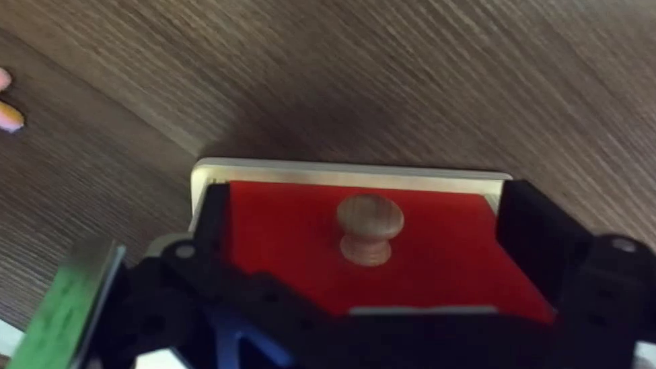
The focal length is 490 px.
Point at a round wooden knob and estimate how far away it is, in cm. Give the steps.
Pixel: (369, 213)
Edge pixels: (370, 194), (370, 265)
Span in the image = 265 − 194 = 71 px
Physical span ≈ 2.5 cm
Distance = focal length × physical span ÷ span in the image = 490 × 2.5 ÷ 71 = 17.3 cm
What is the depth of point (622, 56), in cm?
20.6
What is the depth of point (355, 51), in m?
0.212
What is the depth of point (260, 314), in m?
0.086
